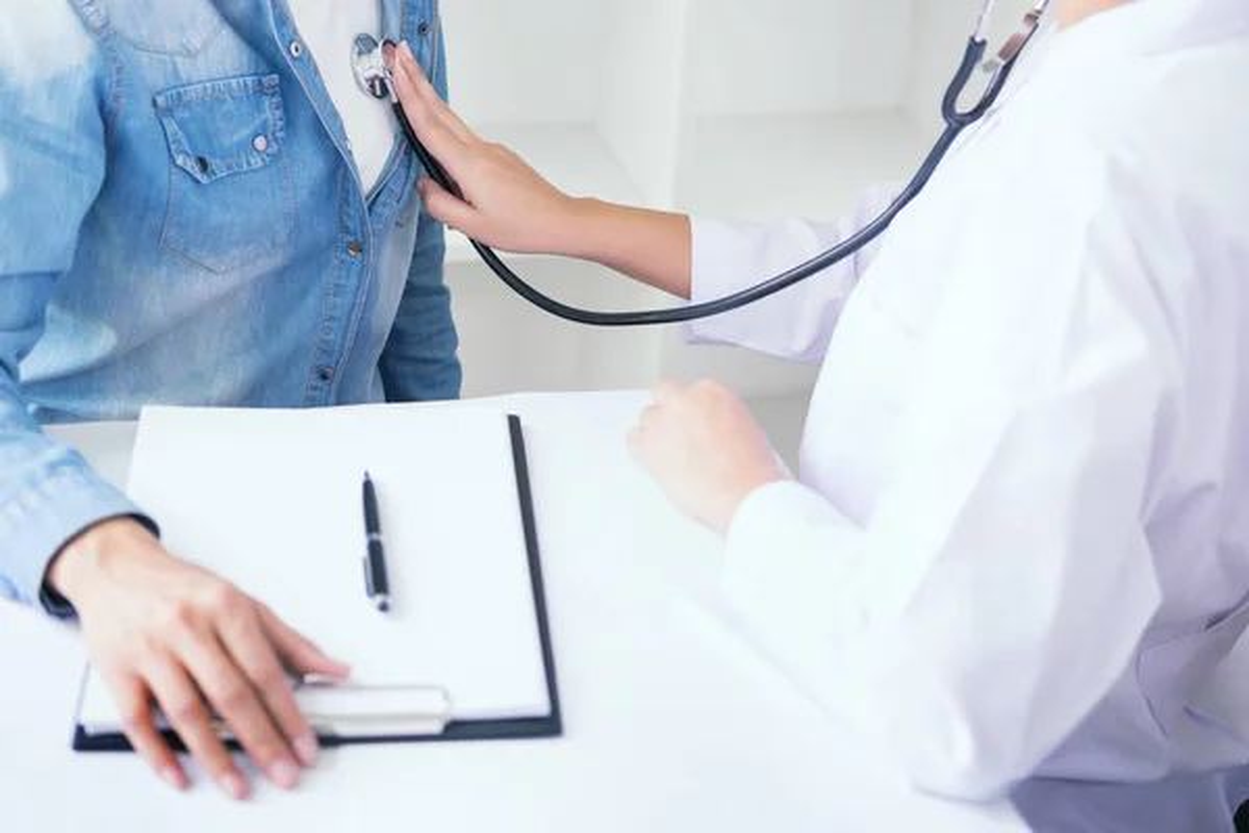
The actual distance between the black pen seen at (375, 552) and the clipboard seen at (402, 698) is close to 12 cm.
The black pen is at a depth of 128 cm.
